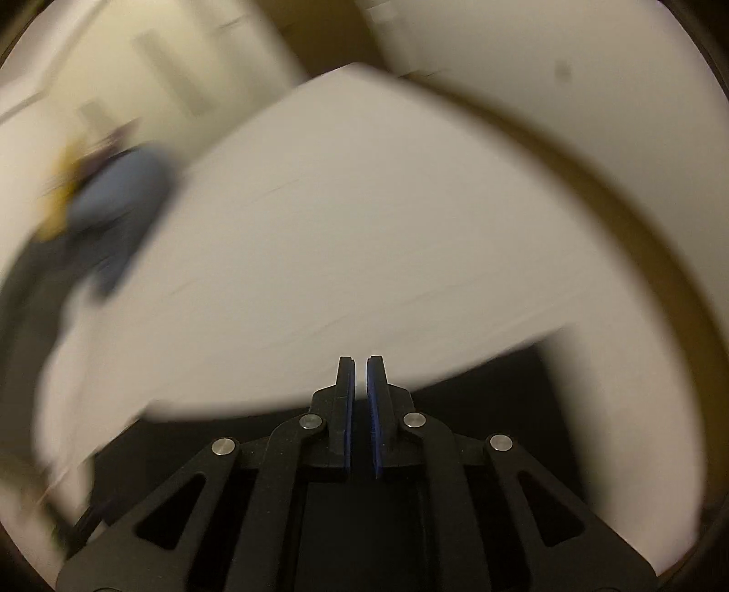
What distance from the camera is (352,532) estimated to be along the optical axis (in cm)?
15.3

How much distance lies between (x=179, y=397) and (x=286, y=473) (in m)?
0.340

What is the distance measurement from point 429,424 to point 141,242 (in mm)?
1031

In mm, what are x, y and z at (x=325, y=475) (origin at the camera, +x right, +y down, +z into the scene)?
(-10, 47, 65)

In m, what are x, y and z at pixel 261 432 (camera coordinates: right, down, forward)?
(-0.092, 0.120, 0.226)

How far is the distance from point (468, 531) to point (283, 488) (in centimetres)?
4.1

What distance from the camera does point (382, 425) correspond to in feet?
0.259

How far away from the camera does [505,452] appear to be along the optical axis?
0.200 ft

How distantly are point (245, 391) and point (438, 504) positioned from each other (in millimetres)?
255

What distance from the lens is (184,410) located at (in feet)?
0.929

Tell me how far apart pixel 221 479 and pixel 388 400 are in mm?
59

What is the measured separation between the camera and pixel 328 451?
69 millimetres

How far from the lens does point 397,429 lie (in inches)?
3.03

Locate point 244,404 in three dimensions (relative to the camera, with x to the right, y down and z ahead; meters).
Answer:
(-0.116, 0.103, 0.251)

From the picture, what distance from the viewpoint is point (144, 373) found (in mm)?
370

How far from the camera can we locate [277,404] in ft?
0.774

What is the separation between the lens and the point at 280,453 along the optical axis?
6.3cm
